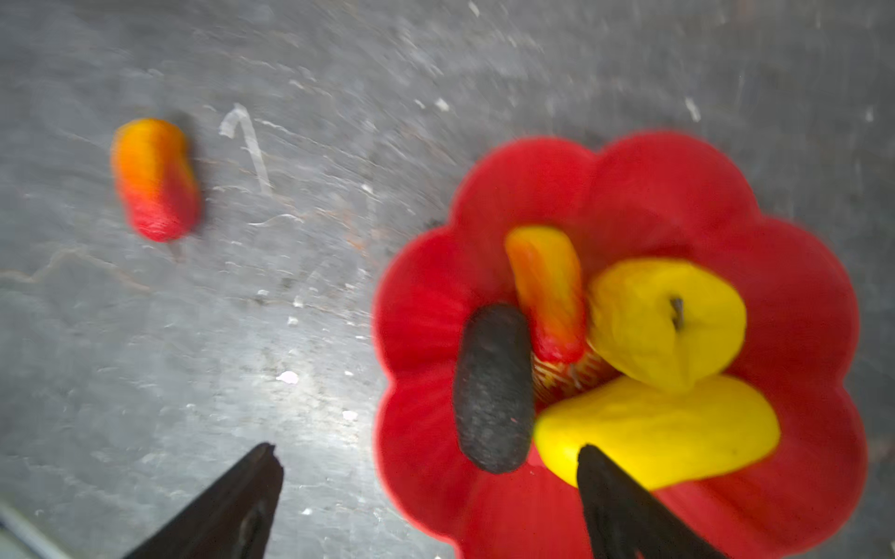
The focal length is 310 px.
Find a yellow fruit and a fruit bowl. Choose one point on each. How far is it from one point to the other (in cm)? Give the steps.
Yellow fruit: pixel (666, 332), depth: about 15.0 cm
Fruit bowl: pixel (654, 196), depth: about 18.0 cm
Offset across the image: about 7.0 cm
Depth offset = 18.0 - 15.0 = 3.0 cm
Straight-line distance = sqrt(offset across the image^2 + depth offset^2) = sqrt(7.0^2 + 3.0^2) = 7.6 cm
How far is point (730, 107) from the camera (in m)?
0.211
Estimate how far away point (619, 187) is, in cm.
18.1
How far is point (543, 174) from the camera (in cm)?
17.8
